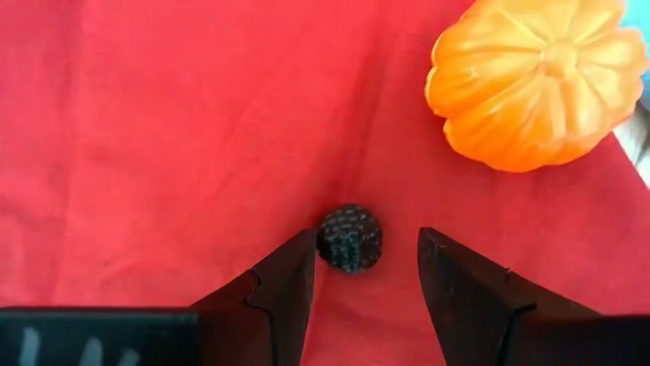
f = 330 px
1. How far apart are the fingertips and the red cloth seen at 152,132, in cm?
8.5
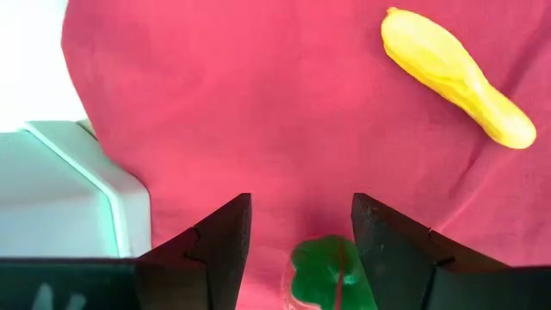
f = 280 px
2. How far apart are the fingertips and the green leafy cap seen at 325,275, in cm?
2.6
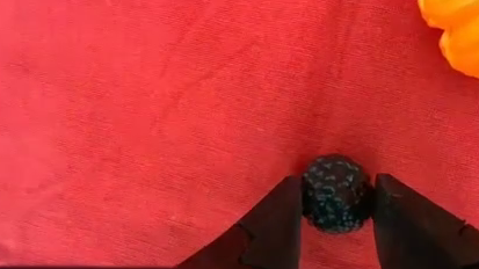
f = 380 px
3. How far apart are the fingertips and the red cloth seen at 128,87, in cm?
6.8
